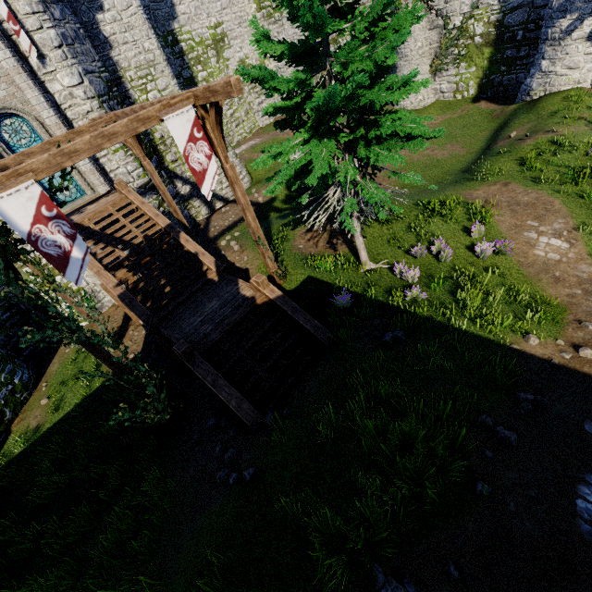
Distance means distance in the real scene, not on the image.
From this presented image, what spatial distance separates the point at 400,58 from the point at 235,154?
572 inches

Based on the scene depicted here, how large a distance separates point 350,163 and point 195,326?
6904mm

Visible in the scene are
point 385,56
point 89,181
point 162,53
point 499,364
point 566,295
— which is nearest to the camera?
point 385,56

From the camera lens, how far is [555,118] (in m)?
14.6

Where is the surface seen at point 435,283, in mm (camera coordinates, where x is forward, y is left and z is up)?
(9977, -4692, 421)

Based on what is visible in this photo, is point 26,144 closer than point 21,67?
No

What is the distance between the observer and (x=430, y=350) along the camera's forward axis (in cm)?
741

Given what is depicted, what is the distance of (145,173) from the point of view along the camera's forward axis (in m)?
16.0

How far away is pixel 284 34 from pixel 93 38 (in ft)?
64.8

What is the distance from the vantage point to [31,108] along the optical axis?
12062 millimetres

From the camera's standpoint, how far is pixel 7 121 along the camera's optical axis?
11852mm

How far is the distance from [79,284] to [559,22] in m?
24.0

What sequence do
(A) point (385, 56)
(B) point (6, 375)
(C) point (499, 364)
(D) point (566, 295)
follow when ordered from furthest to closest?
(B) point (6, 375), (D) point (566, 295), (C) point (499, 364), (A) point (385, 56)

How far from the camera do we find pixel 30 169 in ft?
18.7

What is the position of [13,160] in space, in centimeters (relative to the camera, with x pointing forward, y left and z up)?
(971, 927, 445)

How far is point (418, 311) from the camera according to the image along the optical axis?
336 inches

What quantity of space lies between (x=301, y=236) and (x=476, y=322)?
334 inches

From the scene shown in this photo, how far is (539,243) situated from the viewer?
10156 millimetres

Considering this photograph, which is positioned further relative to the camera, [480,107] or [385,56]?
[480,107]

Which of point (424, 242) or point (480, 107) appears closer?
point (424, 242)

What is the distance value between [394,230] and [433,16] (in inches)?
746

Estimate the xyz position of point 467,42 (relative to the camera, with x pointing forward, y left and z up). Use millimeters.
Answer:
(20141, -11675, 17277)

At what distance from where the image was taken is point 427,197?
533 inches
